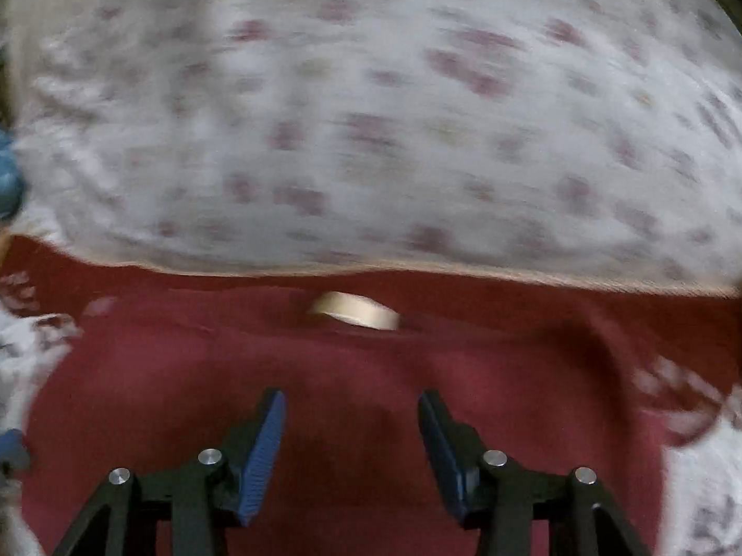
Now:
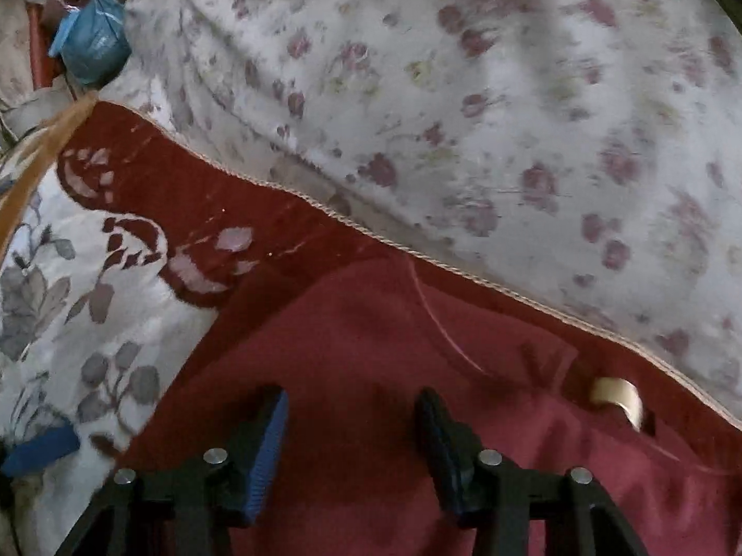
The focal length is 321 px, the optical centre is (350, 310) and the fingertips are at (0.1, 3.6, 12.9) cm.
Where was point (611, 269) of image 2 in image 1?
[316, 214]
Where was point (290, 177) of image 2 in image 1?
[135, 255]
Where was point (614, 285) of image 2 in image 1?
[328, 223]
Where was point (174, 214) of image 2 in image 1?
[72, 304]
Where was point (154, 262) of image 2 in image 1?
[69, 340]
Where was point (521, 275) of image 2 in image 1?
[264, 255]
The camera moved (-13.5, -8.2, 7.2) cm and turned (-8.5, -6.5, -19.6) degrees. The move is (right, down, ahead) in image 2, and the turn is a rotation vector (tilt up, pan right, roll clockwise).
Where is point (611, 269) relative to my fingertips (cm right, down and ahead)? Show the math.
Same point in image 1: (316, 214)
Lens distortion: too large to triangulate
Depth ≈ 15.4 cm
Right of the camera ≈ 16.7 cm
Down from the camera ≈ -2.6 cm
Offset = (right, down, depth) - fingertips = (16.7, -2.6, 15.4) - (0.1, 3.6, 12.9) = (16.6, -6.2, 2.5) cm
Between the fingers? no
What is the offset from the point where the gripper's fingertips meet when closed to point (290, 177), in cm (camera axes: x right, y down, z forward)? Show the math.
Same point in image 1: (135, 255)
Lens distortion: too large to triangulate
Depth ≈ 26.8 cm
Right of the camera ≈ -5.4 cm
Down from the camera ≈ -12.0 cm
Offset = (right, down, depth) - fingertips = (-5.4, -12.0, 26.8) - (0.1, 3.6, 12.9) = (-5.5, -15.6, 13.9) cm
Between the fingers? no
